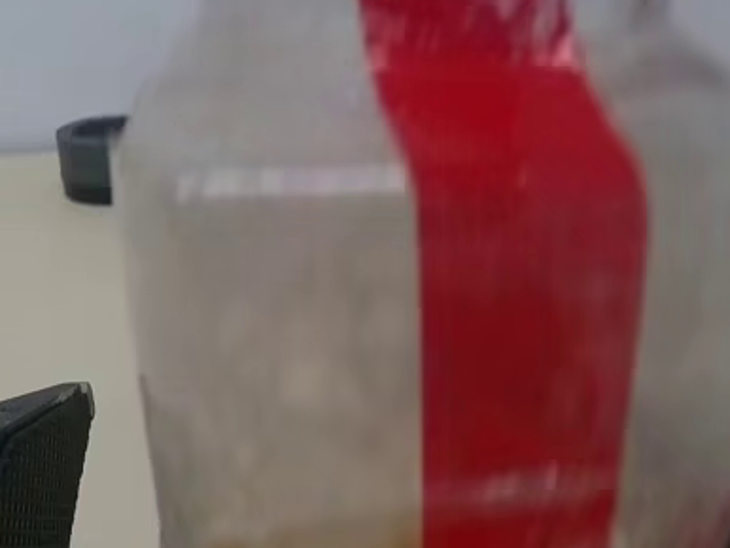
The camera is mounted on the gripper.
Pixel x=44, y=511 appears at a camera distance of 7.4 centimetres.
The direct distance between pixel x=59, y=443 and pixel x=44, y=511 works out to 0.8 centimetres.
Pixel x=93, y=197 lies at a distance from pixel x=52, y=395 of about 34.0 centimetres.
Between pixel x=52, y=395 and pixel x=93, y=197, the greater distance from the camera belongs to pixel x=93, y=197.
The distance from the camera to pixel x=59, y=443 is 8.0 centimetres.
